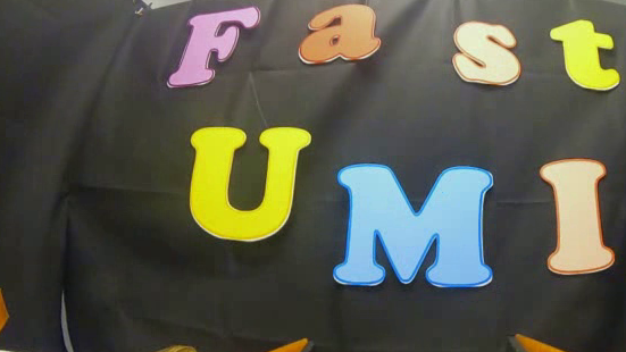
Kindly provide the distance between the surface at 452,242 and the surface at 431,27. Use cm. A rough figure will do.

64

Depth estimate for the surface at 610,232, please. Use cm. A rough figure will do.

61

Any idea how far the surface at 432,330 is from the surface at 610,232? Use cm. A rough figure will do.

49

The surface at 452,242 — depth? Use cm. A rough figure will do.

71

I'm wondering how far the surface at 443,182 is from the surface at 285,239. Use cm. A rough figure will do.

38

How far is the surface at 431,27 from where the picture was taken? Use cm. A rough figure will do.

87

distance camera the surface at 285,239
Use cm. A rough figure will do.

81

Give me the range from the camera to the surface at 432,330. Use cm. A rough figure will do.

68

